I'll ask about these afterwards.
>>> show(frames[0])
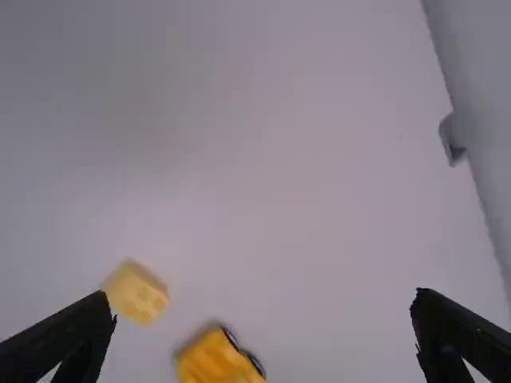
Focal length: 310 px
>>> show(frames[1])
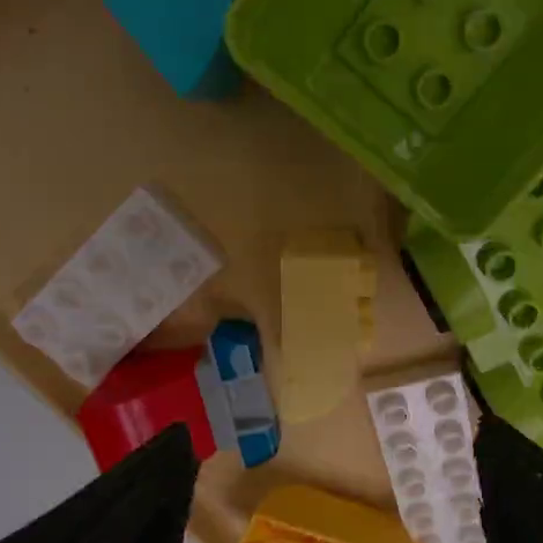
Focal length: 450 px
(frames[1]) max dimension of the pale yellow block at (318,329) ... 0.05 m
